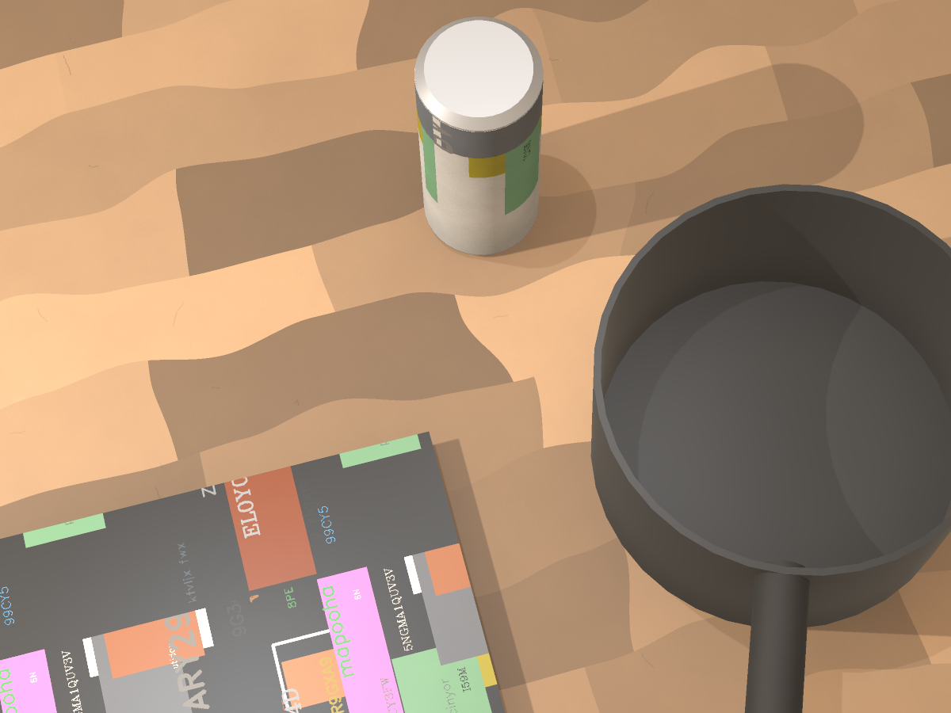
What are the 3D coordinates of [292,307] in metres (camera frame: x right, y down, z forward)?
(-0.084, -0.022, 1.022)

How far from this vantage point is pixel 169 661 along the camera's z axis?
0.948m

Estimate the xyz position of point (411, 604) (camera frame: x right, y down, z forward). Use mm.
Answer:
(-27, 106, 956)

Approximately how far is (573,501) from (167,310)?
0.206 m

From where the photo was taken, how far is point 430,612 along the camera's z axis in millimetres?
955

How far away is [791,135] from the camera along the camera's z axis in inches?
41.36

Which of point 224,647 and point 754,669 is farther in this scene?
point 224,647

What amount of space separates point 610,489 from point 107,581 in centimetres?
22.0

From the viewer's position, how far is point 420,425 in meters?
1.000

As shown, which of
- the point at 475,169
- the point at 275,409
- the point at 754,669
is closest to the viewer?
the point at 754,669

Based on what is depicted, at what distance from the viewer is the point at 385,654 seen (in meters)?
0.948

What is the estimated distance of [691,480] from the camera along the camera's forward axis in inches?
38.80

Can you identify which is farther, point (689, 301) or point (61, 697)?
point (689, 301)

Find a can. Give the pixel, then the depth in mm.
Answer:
(479, 133), 910 mm

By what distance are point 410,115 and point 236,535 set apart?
0.224 metres

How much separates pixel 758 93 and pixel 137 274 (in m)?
0.304

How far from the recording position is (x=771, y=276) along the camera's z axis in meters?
1.014

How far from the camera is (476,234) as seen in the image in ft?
3.295
